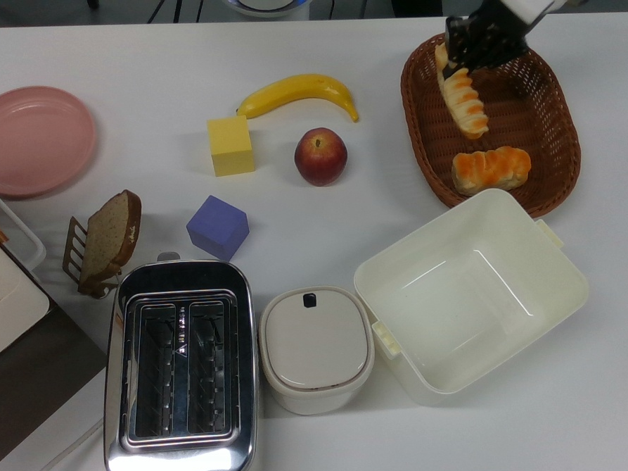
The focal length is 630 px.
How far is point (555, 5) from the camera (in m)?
0.751
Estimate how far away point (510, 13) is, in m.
0.782
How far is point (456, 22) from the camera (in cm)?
82.9
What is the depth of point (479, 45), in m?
0.848
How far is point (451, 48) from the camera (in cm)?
85.6
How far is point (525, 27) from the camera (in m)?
0.795
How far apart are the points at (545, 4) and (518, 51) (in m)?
0.161
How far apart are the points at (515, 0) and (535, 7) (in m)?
0.024
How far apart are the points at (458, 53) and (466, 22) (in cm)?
4.9
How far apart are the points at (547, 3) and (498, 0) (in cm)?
8.4
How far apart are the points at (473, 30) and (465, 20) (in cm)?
1.7
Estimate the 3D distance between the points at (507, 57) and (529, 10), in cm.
16.8
